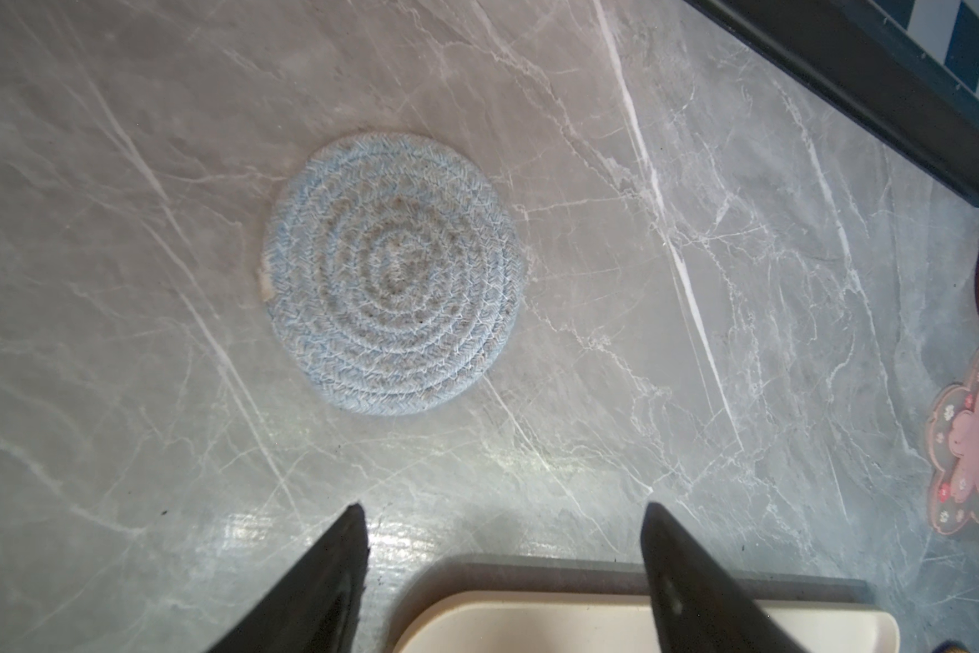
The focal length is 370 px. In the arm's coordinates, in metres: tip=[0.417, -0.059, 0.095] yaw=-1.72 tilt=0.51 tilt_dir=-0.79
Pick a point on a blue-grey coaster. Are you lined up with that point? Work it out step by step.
Blue-grey coaster: at (393, 276)
Going straight down, the gripper lands at: (445, 421)
Gap right in the picture ≈ -0.022 m
Gap up in the picture ≈ 0.061 m
Picture right, in the arm's axes = (cos(yaw), sin(yaw)) = (cos(-1.72), sin(-1.72)) = (-0.149, -0.989)
Picture up, in the arm's axes = (-sin(yaw), cos(yaw)) = (0.989, -0.149)
Move = gap right × picture right + gap up × picture up = -0.022 × (-0.149, -0.989) + 0.061 × (0.989, -0.149) = (0.064, 0.013) m
Target = tip + move = (0.417, -0.059) + (0.064, 0.013) = (0.481, -0.046) m
Length of the move = √(0.064² + 0.013²) = 0.065 m
Lined up (within 0.02 m)? 0.065 ≥ 0.02, so no
